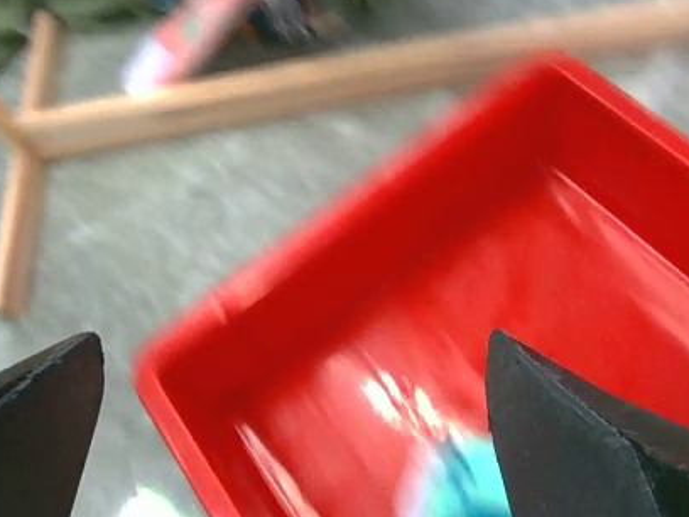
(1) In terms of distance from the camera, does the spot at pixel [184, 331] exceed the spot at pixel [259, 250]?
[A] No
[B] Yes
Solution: A
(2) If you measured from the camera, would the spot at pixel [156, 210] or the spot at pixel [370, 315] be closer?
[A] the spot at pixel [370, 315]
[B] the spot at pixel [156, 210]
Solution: A
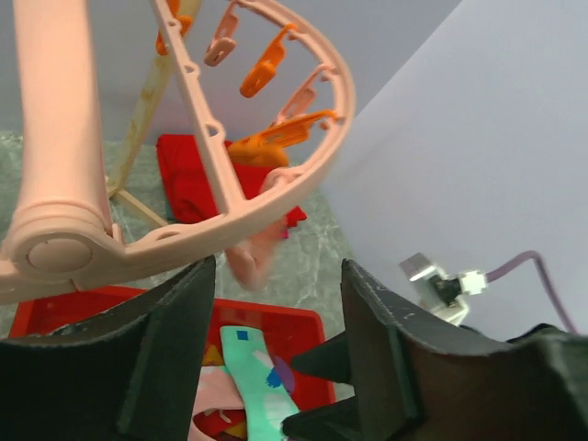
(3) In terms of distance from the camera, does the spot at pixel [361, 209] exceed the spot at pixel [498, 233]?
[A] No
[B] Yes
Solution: B
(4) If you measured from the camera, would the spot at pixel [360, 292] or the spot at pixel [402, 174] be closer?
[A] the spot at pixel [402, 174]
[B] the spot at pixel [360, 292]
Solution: B
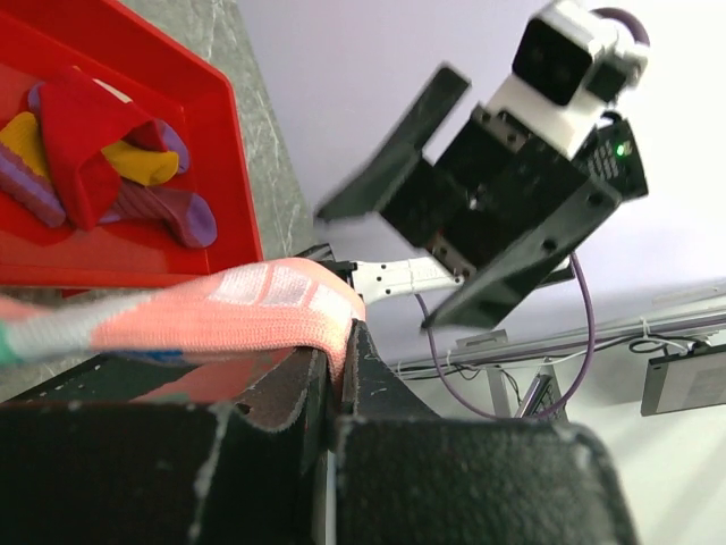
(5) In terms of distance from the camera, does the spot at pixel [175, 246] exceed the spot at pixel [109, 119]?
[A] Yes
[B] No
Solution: A
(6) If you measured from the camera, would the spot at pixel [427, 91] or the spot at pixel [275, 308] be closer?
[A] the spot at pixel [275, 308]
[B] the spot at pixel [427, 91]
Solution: A
